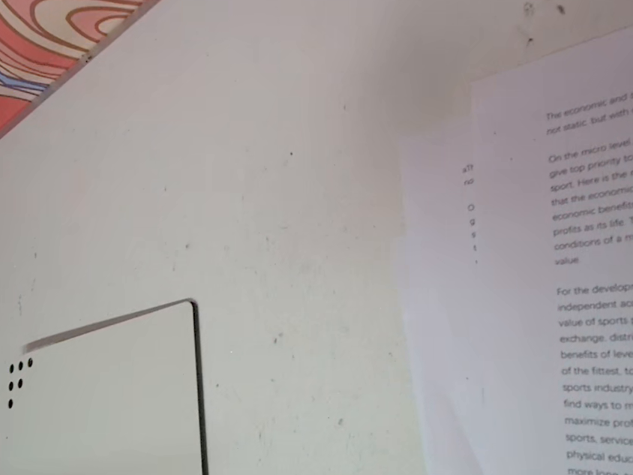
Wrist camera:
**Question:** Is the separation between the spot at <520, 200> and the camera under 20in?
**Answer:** Yes.

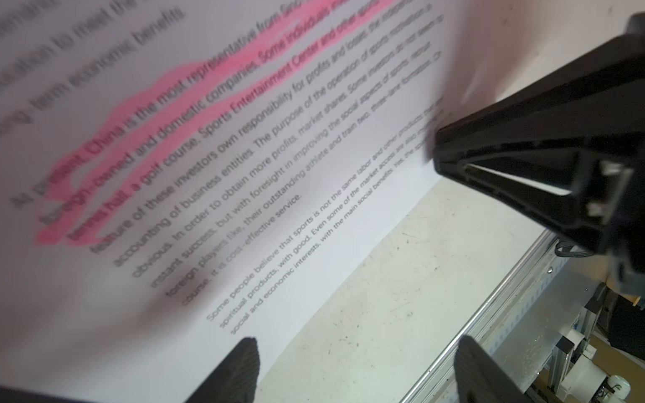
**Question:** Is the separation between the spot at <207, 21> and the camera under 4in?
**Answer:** Yes.

